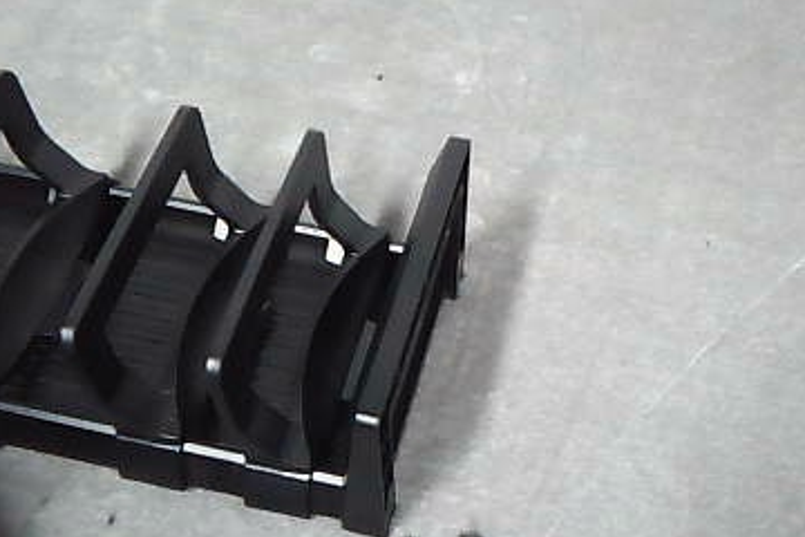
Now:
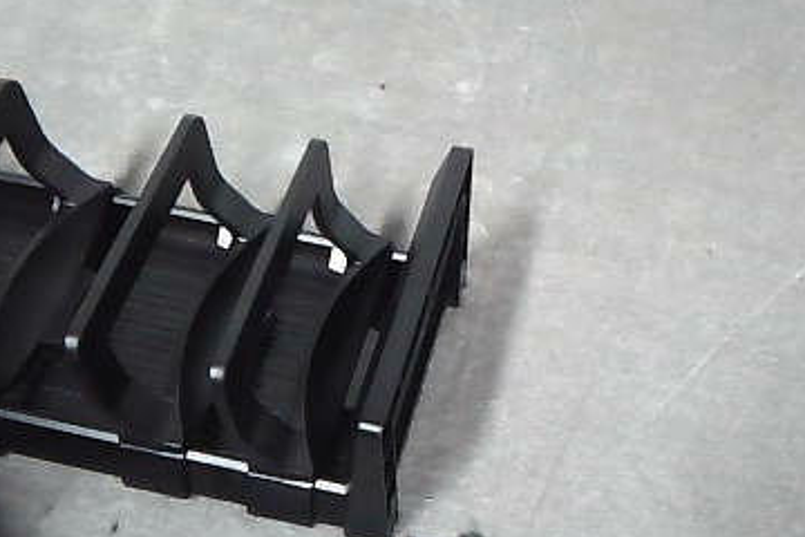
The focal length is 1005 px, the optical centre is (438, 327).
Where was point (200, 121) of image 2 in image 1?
[196, 113]
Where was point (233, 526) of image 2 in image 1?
[231, 518]
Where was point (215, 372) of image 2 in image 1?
[212, 364]
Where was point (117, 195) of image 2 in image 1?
[113, 187]
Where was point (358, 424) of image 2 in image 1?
[356, 415]
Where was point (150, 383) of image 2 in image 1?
[147, 375]
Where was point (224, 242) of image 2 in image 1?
[221, 234]
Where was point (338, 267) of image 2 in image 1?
[335, 258]
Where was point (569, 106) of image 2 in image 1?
[567, 97]
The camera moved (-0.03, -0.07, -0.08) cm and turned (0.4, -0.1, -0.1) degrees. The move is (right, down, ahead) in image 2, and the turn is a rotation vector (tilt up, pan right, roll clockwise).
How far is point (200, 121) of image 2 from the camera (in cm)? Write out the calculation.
Match in image 1: (196, 113)
Lens distortion: small
Without the rotation = (196, 113) rotated by (-0.4, 0.1, 0.1) degrees = (199, 120)
Disparity in x = 199 - 200 = -1 px, too small to triangulate
Depth by eye ~ 35.6 cm
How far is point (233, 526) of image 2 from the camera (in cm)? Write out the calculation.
Match in image 1: (231, 518)
Lens distortion: small
Without the rotation = (231, 518) rotated by (-0.4, 0.1, 0.1) degrees = (232, 525)
Disparity in x = 232 - 233 = -1 px, too small to triangulate
Depth by eye ~ 34.9 cm
